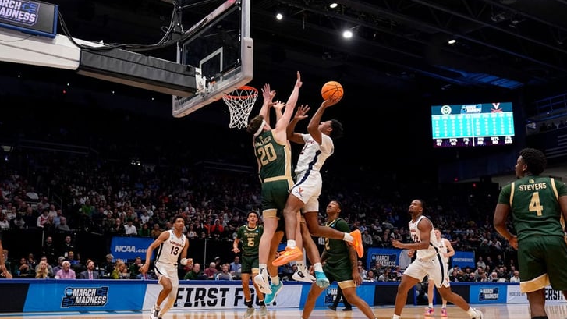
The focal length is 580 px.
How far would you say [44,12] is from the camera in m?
8.23

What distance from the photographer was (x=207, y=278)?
648 inches

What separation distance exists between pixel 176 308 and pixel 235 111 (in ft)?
19.1

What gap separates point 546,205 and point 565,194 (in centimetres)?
20

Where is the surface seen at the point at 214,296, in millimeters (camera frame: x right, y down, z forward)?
(-1835, 3626, 15249)

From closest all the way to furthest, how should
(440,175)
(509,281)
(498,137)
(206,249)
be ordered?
(206,249) → (509,281) → (498,137) → (440,175)

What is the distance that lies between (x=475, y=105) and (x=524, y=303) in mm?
10537

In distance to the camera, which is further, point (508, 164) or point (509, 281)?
point (508, 164)

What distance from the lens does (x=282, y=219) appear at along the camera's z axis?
763cm

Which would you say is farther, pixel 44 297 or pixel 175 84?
pixel 44 297

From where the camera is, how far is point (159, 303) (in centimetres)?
1057

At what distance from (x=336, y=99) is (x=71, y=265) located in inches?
418

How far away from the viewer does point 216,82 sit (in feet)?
29.4

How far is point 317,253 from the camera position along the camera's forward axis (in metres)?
7.61

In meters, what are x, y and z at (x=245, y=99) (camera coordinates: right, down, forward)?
(-0.79, -1.24, 11.94)

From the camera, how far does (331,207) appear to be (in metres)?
8.68

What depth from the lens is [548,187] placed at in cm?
557

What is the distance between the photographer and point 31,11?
8132mm

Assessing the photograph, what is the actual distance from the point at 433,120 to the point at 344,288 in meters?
22.3

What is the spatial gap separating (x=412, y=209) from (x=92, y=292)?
315 inches

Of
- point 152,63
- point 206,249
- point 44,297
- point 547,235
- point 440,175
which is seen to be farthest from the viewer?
point 440,175

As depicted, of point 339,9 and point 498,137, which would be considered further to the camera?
point 498,137

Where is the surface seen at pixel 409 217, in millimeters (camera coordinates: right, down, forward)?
(6469, 2973, 29821)
